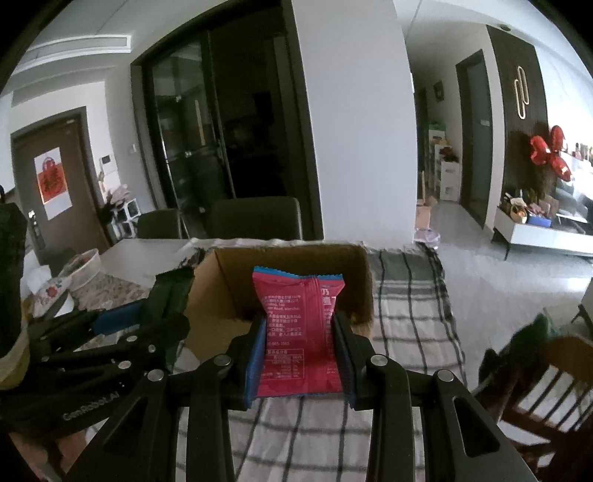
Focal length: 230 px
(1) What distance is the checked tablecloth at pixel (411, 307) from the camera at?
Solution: 14.9 in
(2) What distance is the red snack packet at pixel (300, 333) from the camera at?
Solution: 4.4 in
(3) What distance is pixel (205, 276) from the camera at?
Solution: 12.6 in
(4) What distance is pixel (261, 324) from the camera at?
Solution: 4.1 in
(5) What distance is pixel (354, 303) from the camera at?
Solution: 13.5 in
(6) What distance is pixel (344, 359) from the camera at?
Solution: 3.2 in
